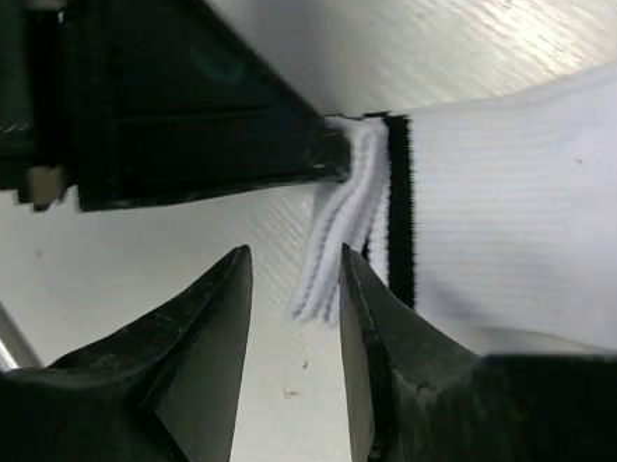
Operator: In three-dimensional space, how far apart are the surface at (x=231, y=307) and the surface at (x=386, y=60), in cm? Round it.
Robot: 12 cm
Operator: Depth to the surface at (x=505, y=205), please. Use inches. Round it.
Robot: 7 in
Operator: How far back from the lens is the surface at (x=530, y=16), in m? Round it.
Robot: 0.17 m
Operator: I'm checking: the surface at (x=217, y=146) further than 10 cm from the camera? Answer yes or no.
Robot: yes
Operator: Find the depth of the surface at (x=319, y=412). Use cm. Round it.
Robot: 22 cm
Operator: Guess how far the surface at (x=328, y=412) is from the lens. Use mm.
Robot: 220 mm
